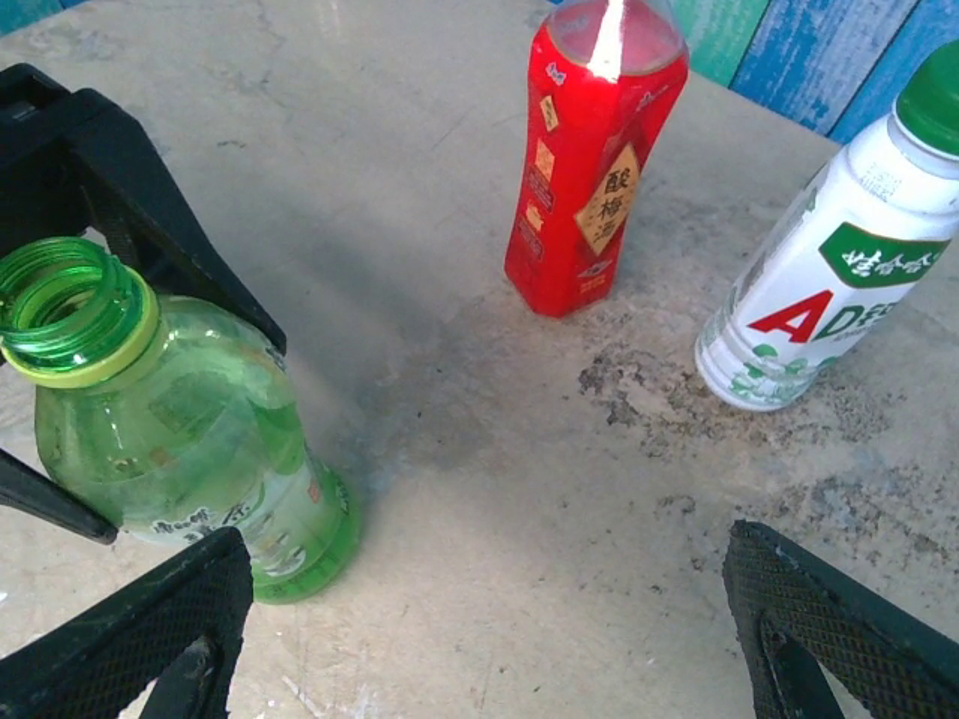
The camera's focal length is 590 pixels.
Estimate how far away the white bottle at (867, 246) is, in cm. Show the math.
True size ≈ 6.2 cm
Edges: (805, 187), (911, 288)
Size in the image = √((911 - 805)² + (288 - 187)²) = 146 px
Depth = focal length · true size / size in the image = 590 · 6.2 / 146 = 25.1 cm
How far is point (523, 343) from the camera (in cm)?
37.0
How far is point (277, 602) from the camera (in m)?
0.270
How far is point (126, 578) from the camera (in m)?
0.290
